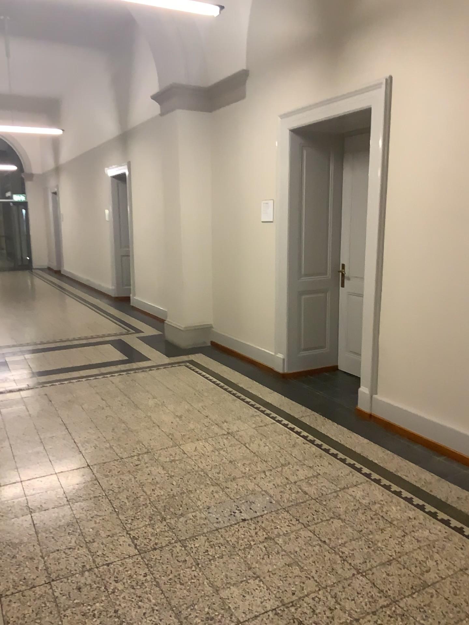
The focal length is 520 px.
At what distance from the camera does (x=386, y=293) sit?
3881 mm

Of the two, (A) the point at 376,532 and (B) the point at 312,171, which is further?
(B) the point at 312,171

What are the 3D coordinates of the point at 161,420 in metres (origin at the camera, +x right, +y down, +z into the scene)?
(-0.56, 0.89, 4.03)

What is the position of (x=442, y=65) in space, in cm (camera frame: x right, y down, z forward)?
(130, -149, 324)

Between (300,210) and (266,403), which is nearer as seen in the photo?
(266,403)

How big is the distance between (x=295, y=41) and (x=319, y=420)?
3.22 metres

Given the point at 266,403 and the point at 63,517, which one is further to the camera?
the point at 266,403

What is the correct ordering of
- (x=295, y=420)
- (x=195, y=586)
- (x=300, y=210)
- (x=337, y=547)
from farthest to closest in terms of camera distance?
1. (x=300, y=210)
2. (x=295, y=420)
3. (x=337, y=547)
4. (x=195, y=586)

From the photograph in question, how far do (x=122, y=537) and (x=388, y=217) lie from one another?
2.73 m

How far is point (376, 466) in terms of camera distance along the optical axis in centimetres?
324

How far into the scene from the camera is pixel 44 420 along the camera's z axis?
4.02 m

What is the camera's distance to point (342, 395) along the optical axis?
180 inches

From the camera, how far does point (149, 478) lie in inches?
122

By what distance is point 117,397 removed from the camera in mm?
4504

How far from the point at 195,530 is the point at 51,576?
69 centimetres

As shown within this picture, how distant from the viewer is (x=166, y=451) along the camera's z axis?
11.4 ft

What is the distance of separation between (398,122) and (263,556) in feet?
9.50

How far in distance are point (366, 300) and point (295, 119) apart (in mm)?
1737

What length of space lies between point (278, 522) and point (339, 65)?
3.37 metres

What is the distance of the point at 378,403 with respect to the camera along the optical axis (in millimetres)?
3984

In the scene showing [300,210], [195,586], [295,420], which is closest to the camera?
[195,586]

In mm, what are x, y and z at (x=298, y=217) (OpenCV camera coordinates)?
(588, -806, 4742)

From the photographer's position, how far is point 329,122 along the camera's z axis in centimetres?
429
